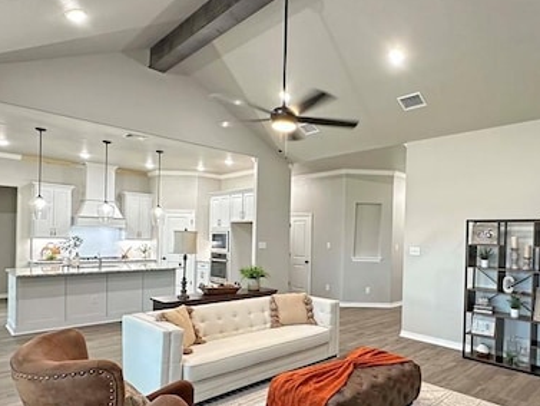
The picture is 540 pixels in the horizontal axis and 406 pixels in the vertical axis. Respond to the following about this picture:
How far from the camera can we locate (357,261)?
8.31 m

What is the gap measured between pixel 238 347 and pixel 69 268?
224 inches

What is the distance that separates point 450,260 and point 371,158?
2922 mm

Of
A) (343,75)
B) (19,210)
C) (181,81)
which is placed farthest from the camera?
(19,210)

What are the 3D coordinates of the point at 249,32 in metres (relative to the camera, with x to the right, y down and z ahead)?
(-0.17, -1.93, 4.78)

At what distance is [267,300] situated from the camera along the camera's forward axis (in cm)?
446

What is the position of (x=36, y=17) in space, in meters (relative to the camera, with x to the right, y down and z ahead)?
(-1.89, -1.51, 3.84)

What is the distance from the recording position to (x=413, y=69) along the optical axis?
4.31m

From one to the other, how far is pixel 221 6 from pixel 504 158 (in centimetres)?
368

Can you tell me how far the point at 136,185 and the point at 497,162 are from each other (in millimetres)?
7995

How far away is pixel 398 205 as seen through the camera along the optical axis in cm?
841

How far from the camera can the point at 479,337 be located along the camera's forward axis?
445 cm

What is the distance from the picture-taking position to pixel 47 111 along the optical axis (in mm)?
5228

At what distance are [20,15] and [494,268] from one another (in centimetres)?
526

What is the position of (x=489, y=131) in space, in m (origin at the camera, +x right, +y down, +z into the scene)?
(2.88, -0.94, 4.71)

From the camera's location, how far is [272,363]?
3799 millimetres

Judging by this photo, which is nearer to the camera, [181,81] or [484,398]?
[484,398]

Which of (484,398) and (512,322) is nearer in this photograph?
(484,398)

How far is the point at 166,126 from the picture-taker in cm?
613

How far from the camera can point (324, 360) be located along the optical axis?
430 centimetres

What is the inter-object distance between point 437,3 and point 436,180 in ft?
8.24

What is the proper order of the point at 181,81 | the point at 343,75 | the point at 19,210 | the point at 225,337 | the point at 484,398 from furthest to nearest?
the point at 19,210 > the point at 181,81 > the point at 343,75 > the point at 225,337 > the point at 484,398
